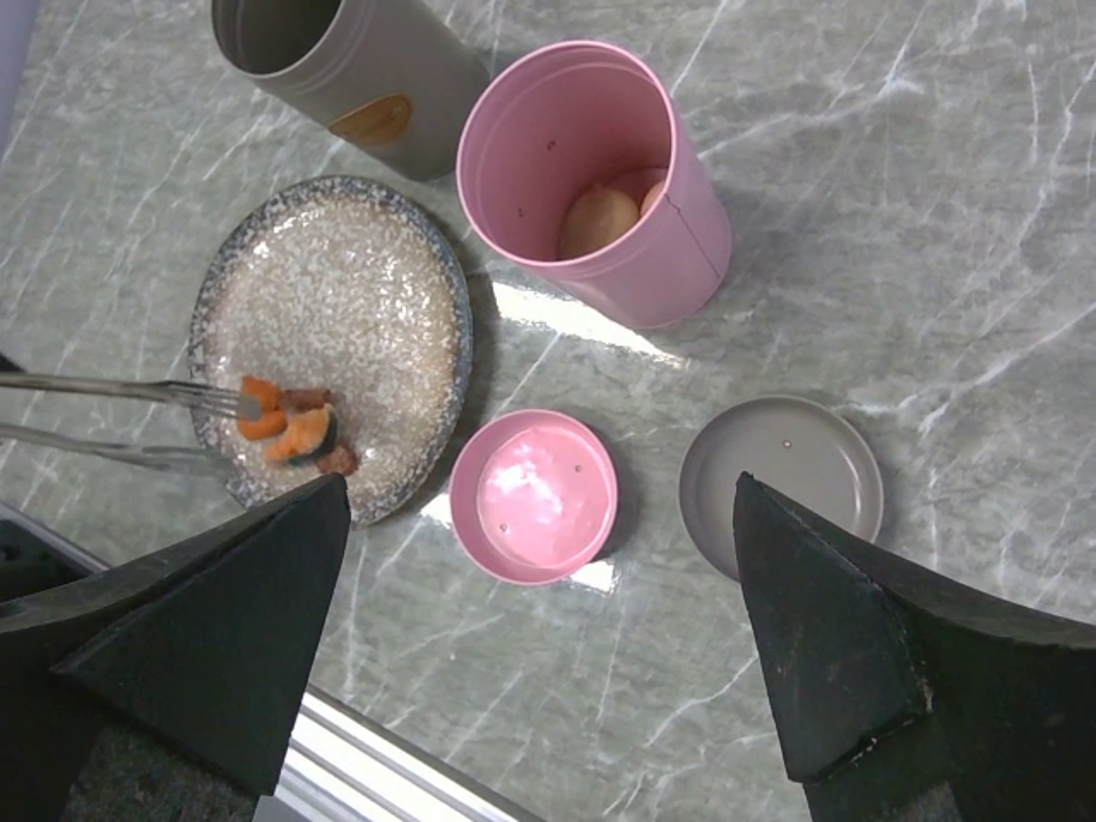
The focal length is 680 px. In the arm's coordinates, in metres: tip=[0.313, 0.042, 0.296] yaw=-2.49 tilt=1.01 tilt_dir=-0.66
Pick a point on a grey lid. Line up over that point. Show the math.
Grey lid: pixel (790, 440)
Spot straight below the gripper: (734, 472)
Error right in the picture ≈ 0.035 m
Error up in the picture ≈ 0.019 m
Picture right, in the arm's axes = (cos(yaw), sin(yaw)) = (cos(-2.49), sin(-2.49)) = (-0.795, -0.606)
Picture up, in the arm's axes = (-sin(yaw), cos(yaw)) = (0.606, -0.795)
Move = error right × picture right + error up × picture up = 0.035 × (-0.795, -0.606) + 0.019 × (0.606, -0.795) = (-0.016, -0.036) m
New position = tip + move = (0.313, 0.042) + (-0.016, -0.036) = (0.297, 0.006) m
Distance to move = √((-0.016)² + (-0.036)²) = 0.039 m
Lined up before the move (within 0.02 m)? 0.039 ≥ 0.02, so no
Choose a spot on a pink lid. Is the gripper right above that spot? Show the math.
Pink lid: pixel (535, 478)
Spot straight below the gripper: (734, 472)
Error right in the picture ≈ -0.129 m
Error up in the picture ≈ -0.005 m
Picture right, in the arm's axes = (cos(yaw), sin(yaw)) = (cos(-2.49), sin(-2.49)) = (-0.795, -0.606)
Picture up, in the arm's axes = (-sin(yaw), cos(yaw)) = (0.606, -0.795)
Move = error right × picture right + error up × picture up = -0.129 × (-0.795, -0.606) + (-0.005) × (0.606, -0.795) = (0.100, 0.082) m
New position = tip + move = (0.313, 0.042) + (0.100, 0.082) = (0.413, 0.124) m
Distance to move = √(0.100² + 0.082²) = 0.129 m
Lined up (within 0.02 m)? 0.129 ≥ 0.02, so no
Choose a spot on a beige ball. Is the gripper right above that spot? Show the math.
Beige ball: pixel (603, 214)
Spot straight below the gripper: (734, 472)
Error right in the picture ≈ -0.067 m
Error up in the picture ≈ 0.156 m
Picture right, in the arm's axes = (cos(yaw), sin(yaw)) = (cos(-2.49), sin(-2.49)) = (-0.795, -0.606)
Picture up, in the arm's axes = (-sin(yaw), cos(yaw)) = (0.606, -0.795)
Move = error right × picture right + error up × picture up = -0.067 × (-0.795, -0.606) + 0.156 × (0.606, -0.795) = (0.148, -0.083) m
New position = tip + move = (0.313, 0.042) + (0.148, -0.083) = (0.461, -0.041) m
Distance to move = √(0.148² + (-0.083)²) = 0.170 m
Lined up (within 0.02 m)? 0.170 ≥ 0.02, so no
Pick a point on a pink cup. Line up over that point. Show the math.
Pink cup: pixel (576, 115)
Spot straight below the gripper: (734, 472)
Error right in the picture ≈ -0.063 m
Error up in the picture ≈ 0.190 m
Picture right, in the arm's axes = (cos(yaw), sin(yaw)) = (cos(-2.49), sin(-2.49)) = (-0.795, -0.606)
Picture up, in the arm's axes = (-sin(yaw), cos(yaw)) = (0.606, -0.795)
Move = error right × picture right + error up × picture up = -0.063 × (-0.795, -0.606) + 0.190 × (0.606, -0.795) = (0.165, -0.113) m
New position = tip + move = (0.313, 0.042) + (0.165, -0.113) = (0.478, -0.071) m
Distance to move = √(0.165² + (-0.113)²) = 0.200 m
Lined up before the move (within 0.02 m)? 0.200 ≥ 0.02, so no
